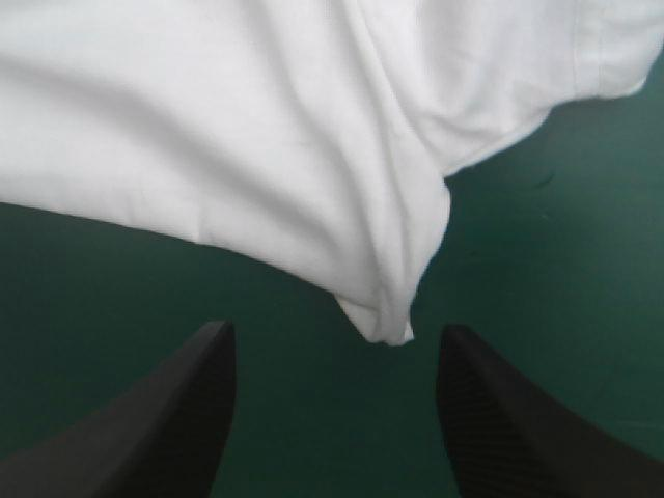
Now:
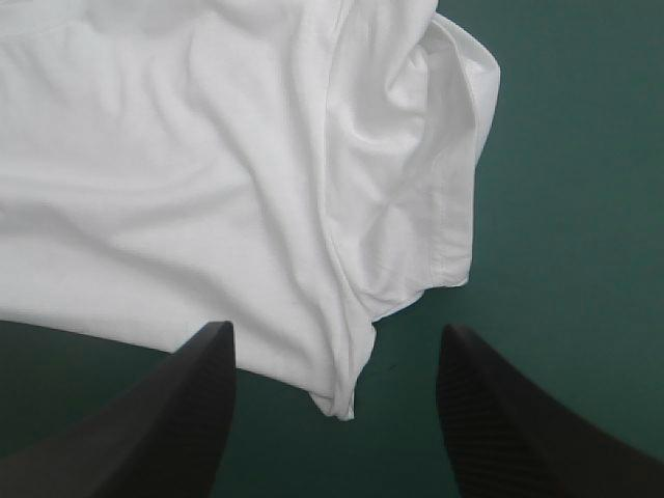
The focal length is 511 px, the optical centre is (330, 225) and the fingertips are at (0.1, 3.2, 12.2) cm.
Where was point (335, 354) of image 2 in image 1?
[377, 239]
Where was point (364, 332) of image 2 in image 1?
[430, 197]
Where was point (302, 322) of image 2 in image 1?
[319, 179]
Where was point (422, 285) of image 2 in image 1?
[552, 96]
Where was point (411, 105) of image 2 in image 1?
out of view
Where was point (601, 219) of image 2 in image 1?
out of view
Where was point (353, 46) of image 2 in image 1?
out of view
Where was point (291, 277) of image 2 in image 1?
[296, 100]
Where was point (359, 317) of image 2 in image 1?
[420, 170]
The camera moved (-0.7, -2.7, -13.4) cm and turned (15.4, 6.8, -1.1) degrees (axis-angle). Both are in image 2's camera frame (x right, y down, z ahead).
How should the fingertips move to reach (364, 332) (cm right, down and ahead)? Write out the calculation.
In image 1: (430, 197)
Lens distortion: small
Corrected for the turn = (430, 197) rotated by (-15.4, -6.8, 1.1) degrees = (369, 337)
Parallax in x = 369 - 364 = 5 px, too small to triangulate
Depth: about 29.5 cm
Right of the camera = (x - centre x) * depth / focal length = (364 - 330) * 29.5 / 511 = 2.0 cm
Down from the camera = (y - centre y) * depth / focal length = (332 - 225) * 29.5 / 511 = 6.2 cm
From the fingertips = (right, down, depth) - fingertips = (2.0, 6.2, 29.5) - (0.1, 3.2, 12.2) = (1.9, 3.0, 17.3) cm
Would closing now pinch that exact spot? no
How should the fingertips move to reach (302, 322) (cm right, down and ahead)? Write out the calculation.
In image 1: (319, 179)
Lens distortion: small
Corrected for the turn = (319, 179) rotated by (-15.4, -6.8, 1.1) degrees = (257, 317)
Parallax in x = 257 - 302 = -45 px
Pixels from centre = 257 - 330 = -73 px
Depth = (focal length * move right - pixels from centre * move ahead) / parallax = (511 * (-0.7) - (-73) * (-13.4)) / (-45) = (-357.7 - 978.2) / (-45) = -1335.9 / (-45) = 29.7 cm
Right of the camera = (x - centre x) * depth / focal length = (302 - 330) * 29.7 / 511 = -1.6 cm
Down from the camera = (y - centre y) * depth / focal length = (322 - 225) * 29.7 / 511 = 5.6 cm
From the fingertips = (right, down, depth) - fingertips = (-1.6, 5.6, 29.7) - (0.1, 3.2, 12.2) = (-1.7, 2.4, 17.5) cm
Would closing now pinch that exact spot? no
